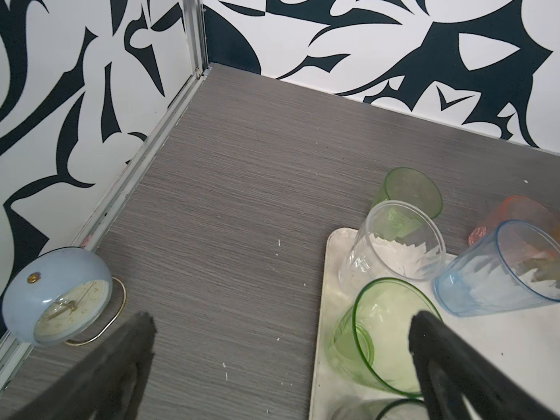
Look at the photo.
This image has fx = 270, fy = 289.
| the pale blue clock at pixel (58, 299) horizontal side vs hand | left |
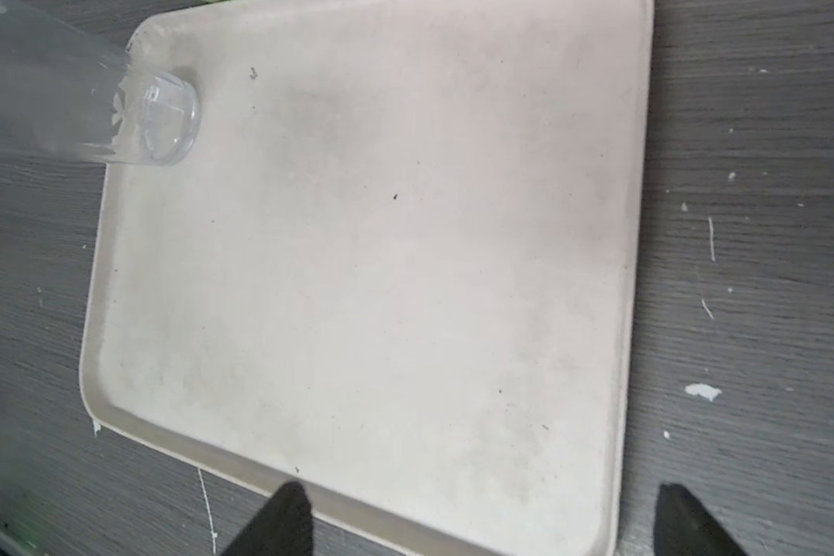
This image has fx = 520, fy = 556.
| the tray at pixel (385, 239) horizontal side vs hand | left |
